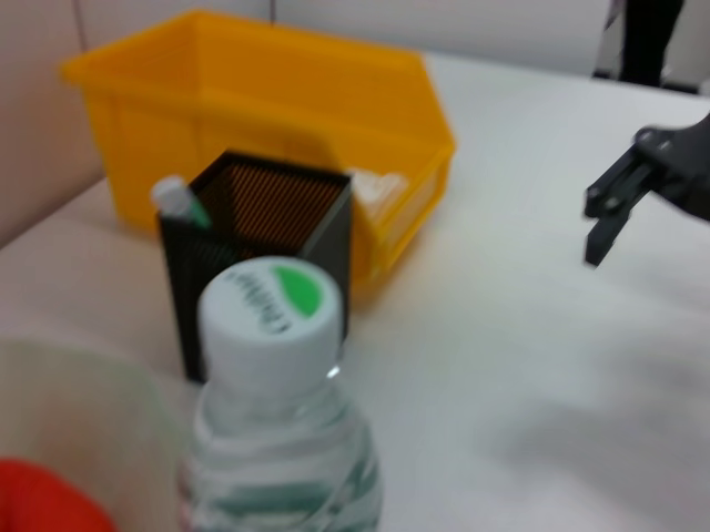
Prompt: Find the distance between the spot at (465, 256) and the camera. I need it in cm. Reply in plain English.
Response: 47.1 centimeters, roughly.

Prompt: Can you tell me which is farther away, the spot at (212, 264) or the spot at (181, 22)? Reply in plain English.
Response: I'd go with the spot at (181, 22).

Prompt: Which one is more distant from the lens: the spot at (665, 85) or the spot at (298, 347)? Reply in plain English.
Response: The farther one is the spot at (665, 85).

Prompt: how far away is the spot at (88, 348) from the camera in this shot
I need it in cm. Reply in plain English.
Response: 38.8 centimeters or so.

